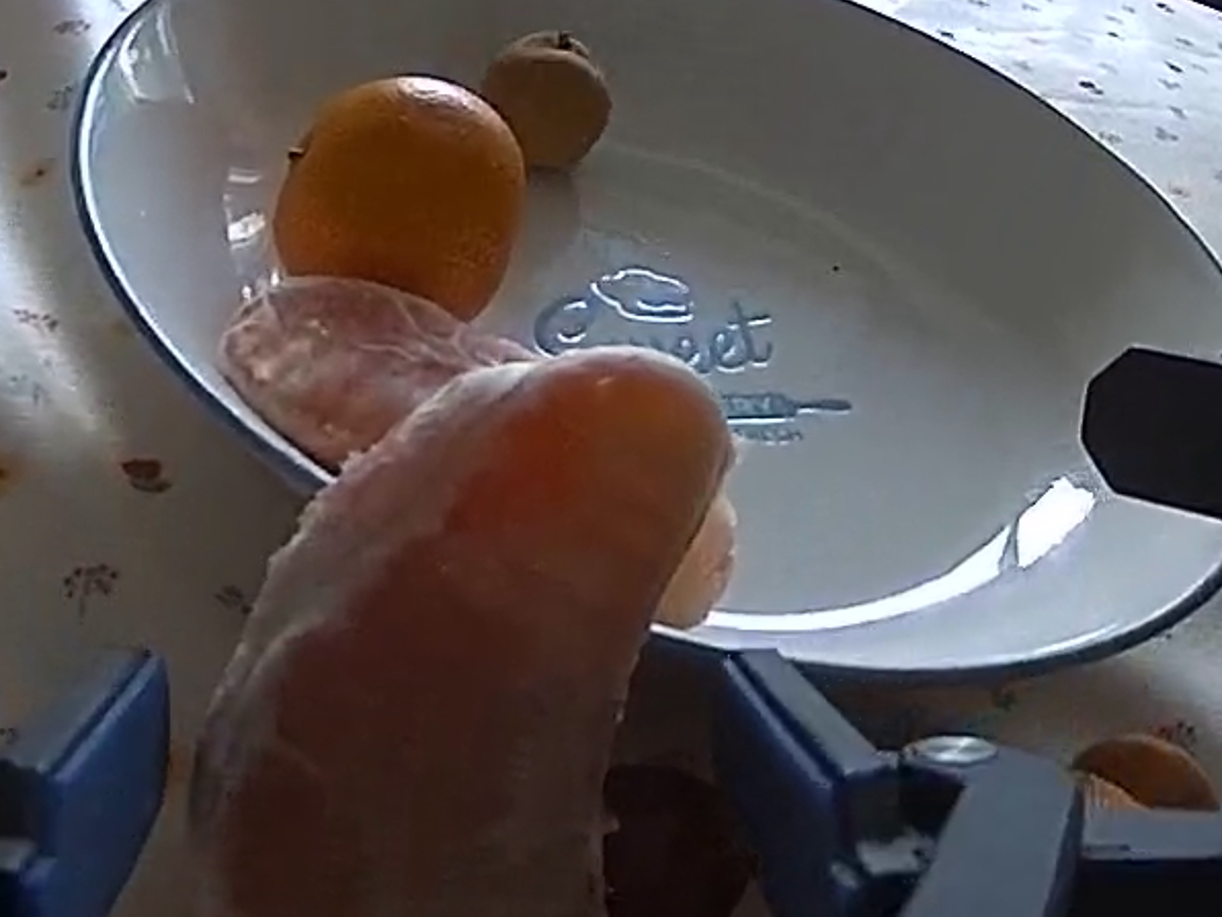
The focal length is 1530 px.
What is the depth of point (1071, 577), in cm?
21.4
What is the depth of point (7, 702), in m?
0.18
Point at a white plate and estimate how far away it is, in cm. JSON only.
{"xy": [892, 257], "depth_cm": 30.3}
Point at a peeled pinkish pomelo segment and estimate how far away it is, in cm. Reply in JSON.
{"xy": [402, 758], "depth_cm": 12.3}
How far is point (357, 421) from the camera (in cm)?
20.0
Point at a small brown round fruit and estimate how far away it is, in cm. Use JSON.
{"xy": [550, 91], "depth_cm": 29.4}
